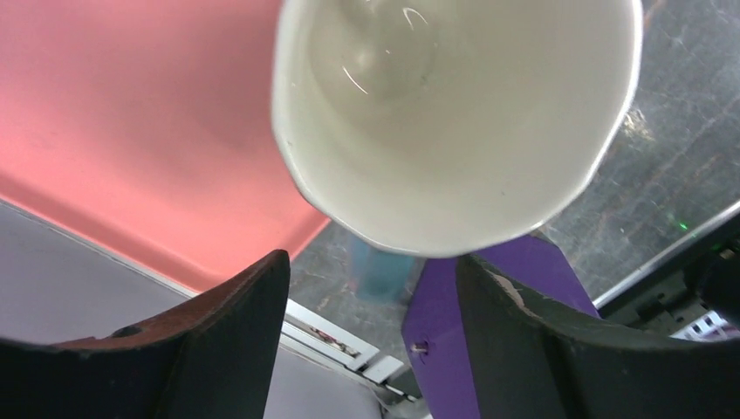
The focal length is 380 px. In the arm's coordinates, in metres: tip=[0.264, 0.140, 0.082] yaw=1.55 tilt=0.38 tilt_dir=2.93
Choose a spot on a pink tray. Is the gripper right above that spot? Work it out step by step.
Pink tray: pixel (140, 157)
Where the gripper would land: (361, 180)
Gap right in the image ≈ -0.113 m
Gap up in the image ≈ 0.021 m
Image right, in the arm's axes = (cos(yaw), sin(yaw)) = (cos(1.55), sin(1.55)) = (0.021, 1.000)
Image up, in the arm's axes = (-sin(yaw), cos(yaw)) = (-1.000, 0.021)
Move = gap right × image right + gap up × image up = -0.113 × (0.021, 1.000) + 0.021 × (-1.000, 0.021) = (-0.023, -0.113) m
Goal = tip + move = (0.264, 0.140) + (-0.023, -0.113) = (0.241, 0.027) m
Distance to move = √((-0.023)² + (-0.113)²) = 0.115 m
Lined up (within 0.02 m)? 0.115 ≥ 0.02, so no
